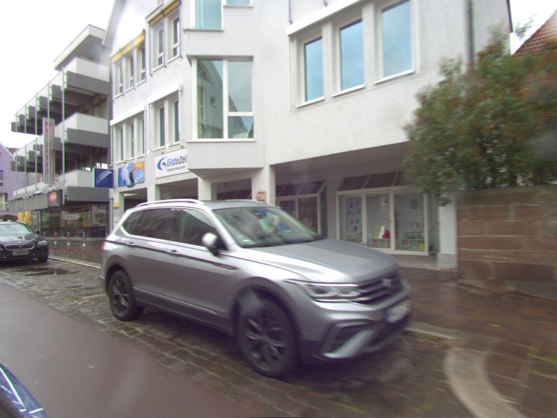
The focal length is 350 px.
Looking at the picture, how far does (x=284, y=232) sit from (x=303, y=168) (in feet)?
24.6

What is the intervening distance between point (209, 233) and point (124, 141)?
56.2 ft

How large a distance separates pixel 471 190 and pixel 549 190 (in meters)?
1.05

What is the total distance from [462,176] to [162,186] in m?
12.7

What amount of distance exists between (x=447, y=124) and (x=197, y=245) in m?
4.33

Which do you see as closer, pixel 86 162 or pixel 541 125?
pixel 541 125

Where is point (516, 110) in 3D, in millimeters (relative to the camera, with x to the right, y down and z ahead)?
(3703, -1485, 5343)

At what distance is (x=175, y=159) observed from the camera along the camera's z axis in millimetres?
14625

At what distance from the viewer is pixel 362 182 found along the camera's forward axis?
11.8 metres

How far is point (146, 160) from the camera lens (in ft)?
55.4

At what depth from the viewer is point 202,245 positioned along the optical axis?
4525 millimetres

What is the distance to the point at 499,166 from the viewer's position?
18.8ft

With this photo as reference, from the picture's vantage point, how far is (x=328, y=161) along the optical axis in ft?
34.6

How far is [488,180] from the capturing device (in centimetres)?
608

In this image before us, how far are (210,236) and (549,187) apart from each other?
5029 mm

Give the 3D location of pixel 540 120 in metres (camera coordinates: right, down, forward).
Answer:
(4.17, -1.37, 5.47)

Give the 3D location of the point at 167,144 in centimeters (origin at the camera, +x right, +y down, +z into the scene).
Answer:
(-482, -272, 1514)

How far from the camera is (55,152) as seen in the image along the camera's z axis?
24.1 metres

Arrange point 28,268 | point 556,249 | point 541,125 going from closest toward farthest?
point 556,249, point 541,125, point 28,268

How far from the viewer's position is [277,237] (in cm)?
481

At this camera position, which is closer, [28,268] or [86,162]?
[28,268]

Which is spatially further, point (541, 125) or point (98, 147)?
point (98, 147)

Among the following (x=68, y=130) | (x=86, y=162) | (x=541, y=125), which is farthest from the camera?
(x=86, y=162)
